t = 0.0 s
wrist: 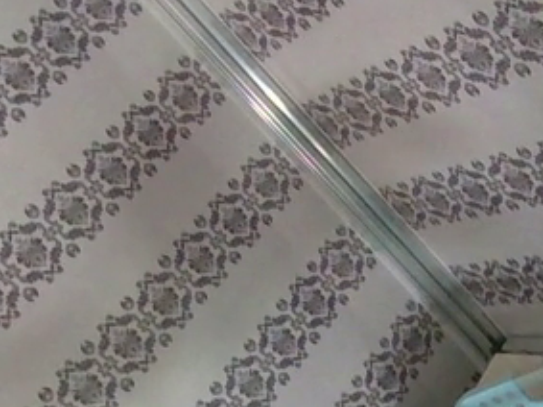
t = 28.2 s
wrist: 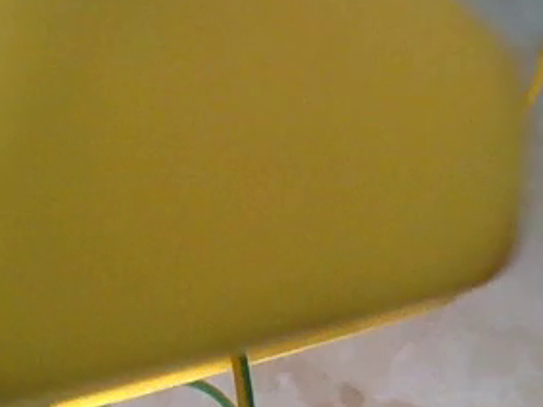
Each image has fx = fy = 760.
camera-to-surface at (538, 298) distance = 249 millimeters
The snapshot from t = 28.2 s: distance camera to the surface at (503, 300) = 252 millimeters
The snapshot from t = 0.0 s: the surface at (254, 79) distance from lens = 848 millimeters
